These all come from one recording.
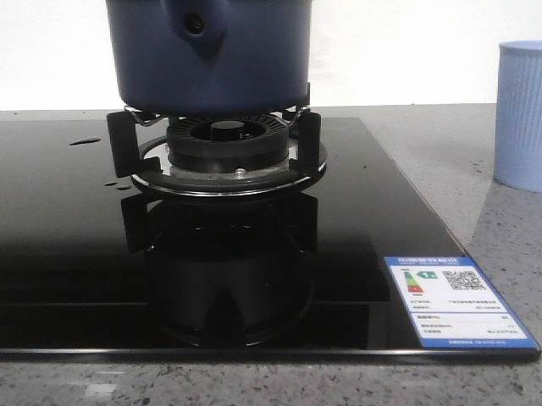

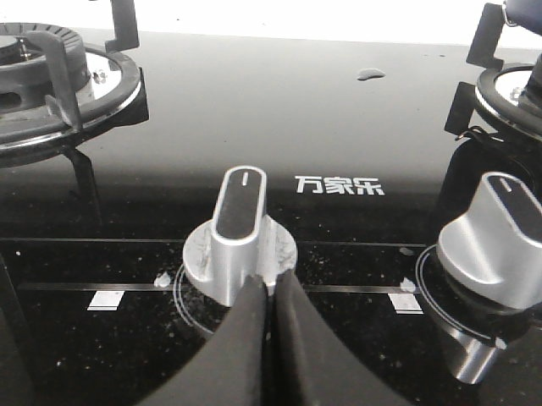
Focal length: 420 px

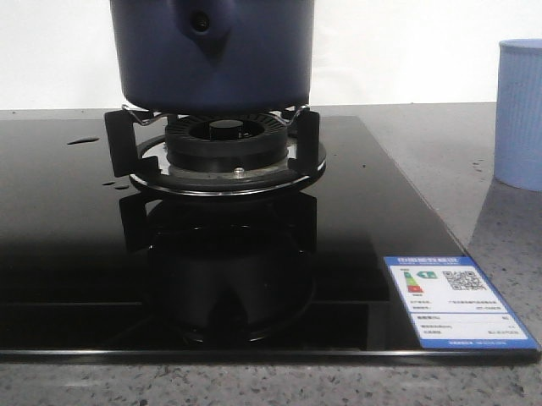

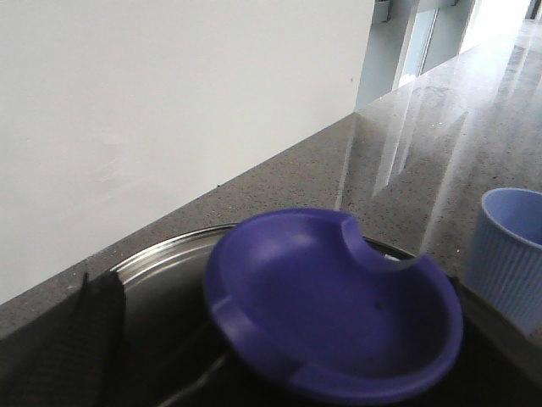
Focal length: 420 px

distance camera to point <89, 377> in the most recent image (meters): 0.083
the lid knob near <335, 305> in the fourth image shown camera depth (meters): 0.106
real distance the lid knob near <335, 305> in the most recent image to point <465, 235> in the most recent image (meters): 0.400
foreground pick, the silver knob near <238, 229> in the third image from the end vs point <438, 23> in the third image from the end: silver knob near <238, 229> in the third image from the end
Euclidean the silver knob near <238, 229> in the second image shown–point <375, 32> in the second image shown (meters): 0.449
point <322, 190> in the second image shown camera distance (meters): 0.224
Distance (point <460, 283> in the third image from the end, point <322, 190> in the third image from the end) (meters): 0.083
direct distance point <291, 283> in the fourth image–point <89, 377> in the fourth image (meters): 0.051
